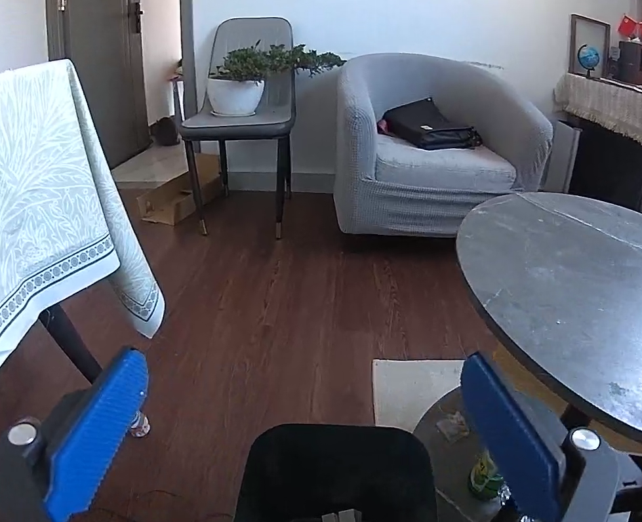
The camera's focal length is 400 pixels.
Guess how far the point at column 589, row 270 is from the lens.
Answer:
approx. 36.5 centimetres
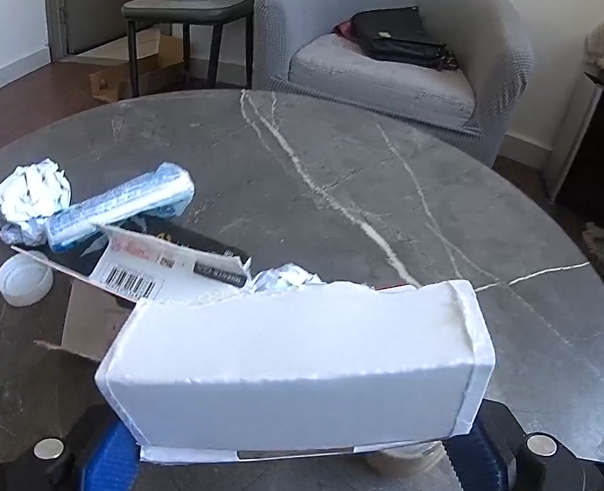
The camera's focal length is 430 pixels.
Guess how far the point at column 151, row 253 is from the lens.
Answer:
approx. 17.3 centimetres
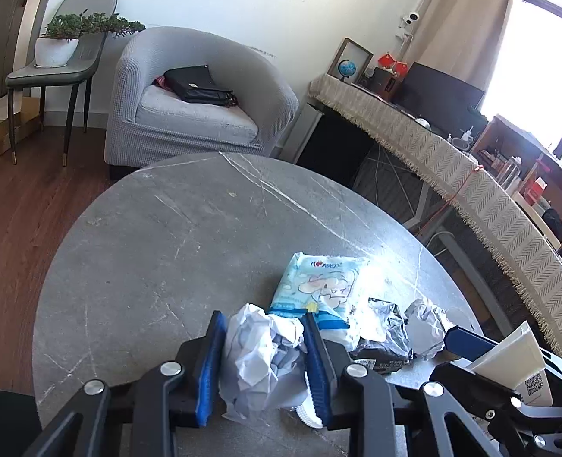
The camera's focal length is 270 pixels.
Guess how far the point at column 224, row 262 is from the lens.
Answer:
approx. 18.4 centimetres
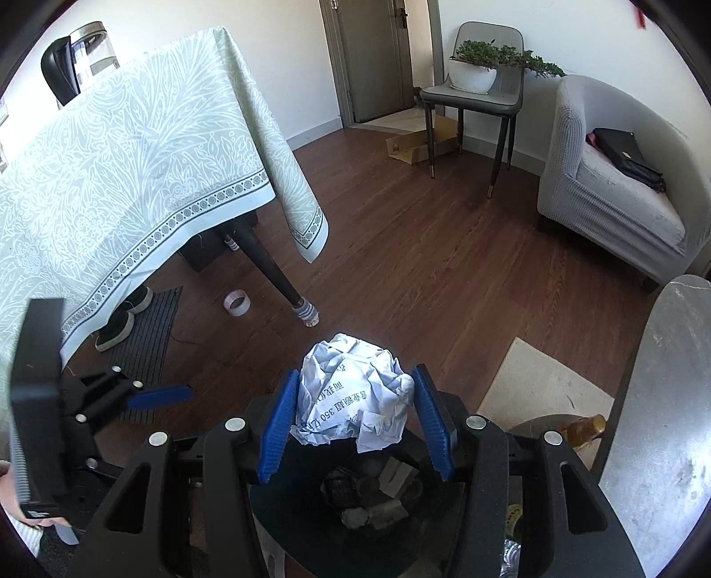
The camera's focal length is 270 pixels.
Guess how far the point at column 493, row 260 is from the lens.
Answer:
approx. 81.5 centimetres
